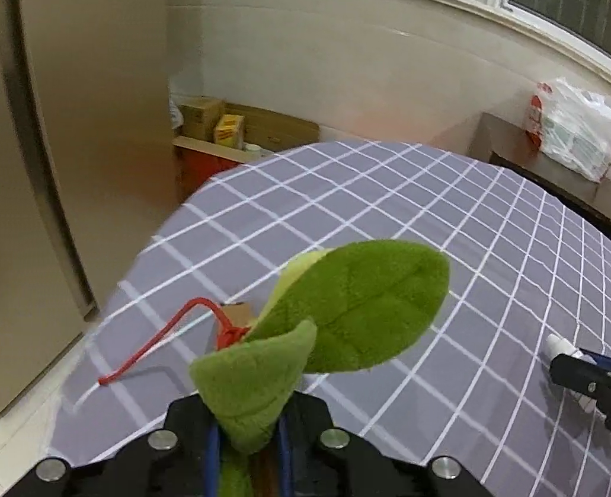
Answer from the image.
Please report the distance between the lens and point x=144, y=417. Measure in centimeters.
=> About 13.9 cm from the camera.
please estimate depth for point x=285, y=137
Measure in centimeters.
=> It's 130.7 cm away.
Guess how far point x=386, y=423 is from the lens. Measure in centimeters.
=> Point x=386, y=423 sits about 15.8 cm away.
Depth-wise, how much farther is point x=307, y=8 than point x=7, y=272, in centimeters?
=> Approximately 42.3 cm.
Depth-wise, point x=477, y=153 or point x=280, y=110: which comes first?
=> That's point x=477, y=153.
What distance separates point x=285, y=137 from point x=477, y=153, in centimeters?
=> 70.6 cm
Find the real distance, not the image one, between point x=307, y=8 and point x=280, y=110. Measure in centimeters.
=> 40.2 cm
